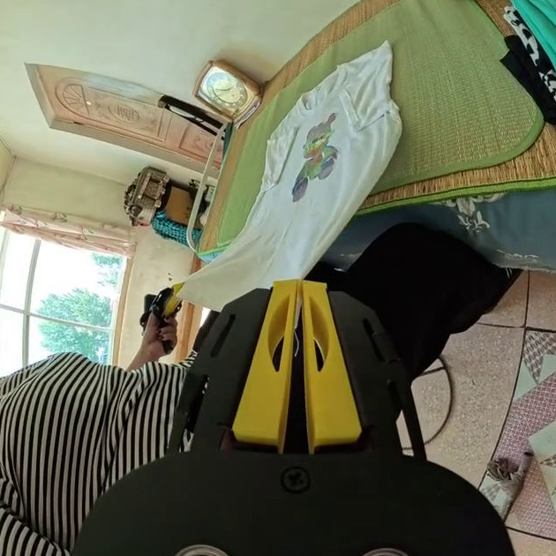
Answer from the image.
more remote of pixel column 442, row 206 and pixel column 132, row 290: pixel column 132, row 290
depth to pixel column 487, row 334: 2ft
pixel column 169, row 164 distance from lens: 8ft
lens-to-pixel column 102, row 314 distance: 10ft
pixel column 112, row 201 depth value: 10ft
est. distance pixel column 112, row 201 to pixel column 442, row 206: 12ft
